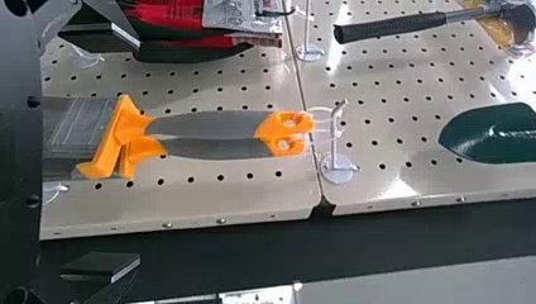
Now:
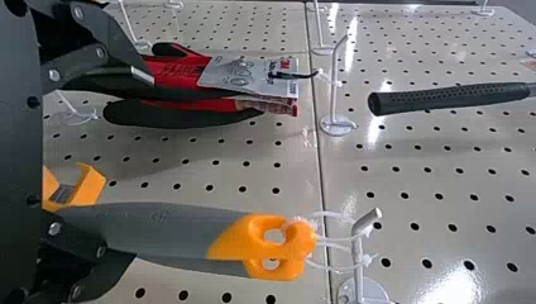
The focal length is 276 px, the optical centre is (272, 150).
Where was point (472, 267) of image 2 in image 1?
[401, 142]
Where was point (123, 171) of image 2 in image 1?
[146, 103]
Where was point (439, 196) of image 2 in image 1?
[383, 101]
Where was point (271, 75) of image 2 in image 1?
[257, 13]
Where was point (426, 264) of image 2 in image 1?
[374, 142]
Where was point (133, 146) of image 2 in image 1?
[146, 82]
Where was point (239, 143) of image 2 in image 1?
[235, 73]
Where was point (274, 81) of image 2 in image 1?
[262, 19]
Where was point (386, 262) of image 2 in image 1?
[349, 145]
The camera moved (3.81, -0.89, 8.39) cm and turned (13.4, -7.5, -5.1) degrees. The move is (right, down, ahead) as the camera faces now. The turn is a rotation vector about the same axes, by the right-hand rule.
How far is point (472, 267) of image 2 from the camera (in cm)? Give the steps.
In image 1: (401, 142)
Lens distortion: small
With the camera's turn undone = (401, 142) rotated by (-13.4, 7.5, 5.1) degrees = (450, 224)
Disparity in y = 224 - 267 = -43 px
Pixels from centre = 224 - 150 = 74 px
Depth = (focal length · move down - pixels from centre · move ahead) / disparity = (276 · (-0.89) - 74 · 8.39) / (-43) = (-245.64 - 620.86) / (-43) = -866.5 / (-43) = 20.2 cm
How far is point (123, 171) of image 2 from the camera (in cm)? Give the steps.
In image 1: (146, 103)
Lens distortion: small
With the camera's turn undone = (146, 103) rotated by (-13.4, 7.5, 5.1) degrees = (191, 160)
Disparity in x = 191 - 123 = 68 px
Pixels from centre = 191 - 272 = -81 px
Depth = (focal length · move right - pixels from centre · move ahead) / disparity = (276 · 3.81 - (-81) · 8.39) / 68 = (1051.56 - (-679.59)) / 68 = 1731.15 / 68 = 25.5 cm
